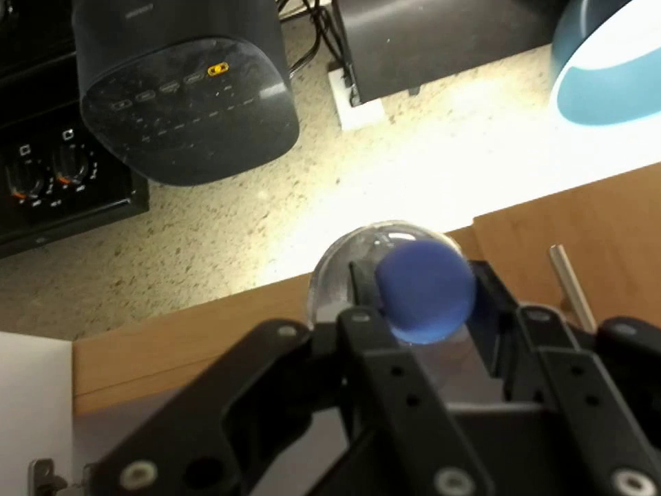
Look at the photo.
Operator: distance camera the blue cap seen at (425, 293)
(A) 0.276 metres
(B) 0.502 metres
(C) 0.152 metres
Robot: C
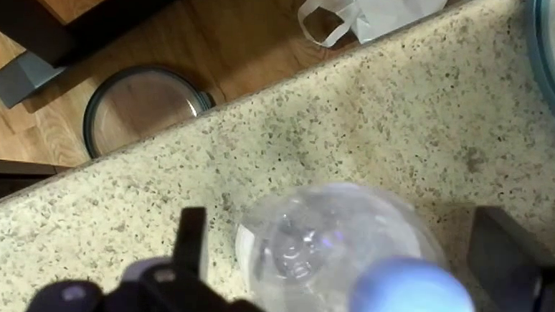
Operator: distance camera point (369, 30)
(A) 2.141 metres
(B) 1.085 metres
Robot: B
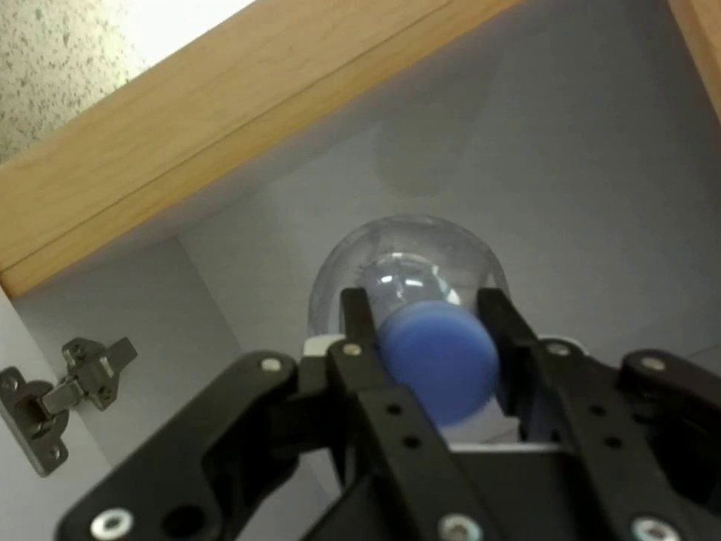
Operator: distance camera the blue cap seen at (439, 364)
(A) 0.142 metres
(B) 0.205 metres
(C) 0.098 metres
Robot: A
